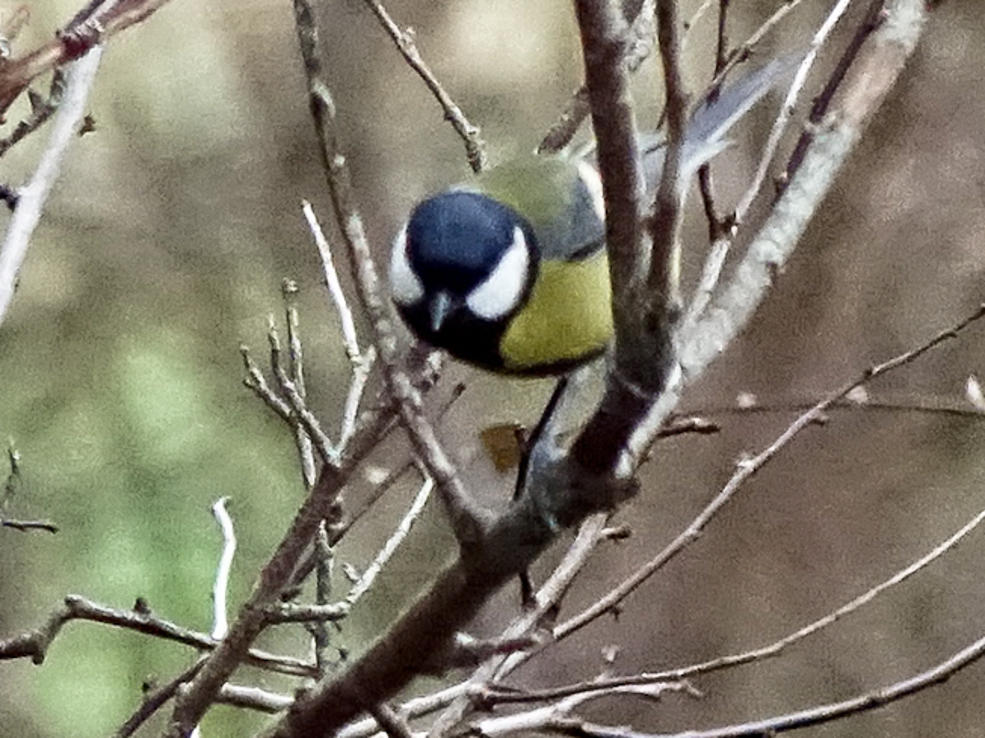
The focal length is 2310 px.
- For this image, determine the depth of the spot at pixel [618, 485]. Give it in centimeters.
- approximately 33.8cm
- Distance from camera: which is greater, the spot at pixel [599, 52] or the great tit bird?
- the great tit bird
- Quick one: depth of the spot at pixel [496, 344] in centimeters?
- approximately 43.6cm
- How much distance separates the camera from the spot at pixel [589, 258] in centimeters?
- approximately 44.3cm
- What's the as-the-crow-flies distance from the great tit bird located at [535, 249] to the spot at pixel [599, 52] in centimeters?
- approximately 14.5cm
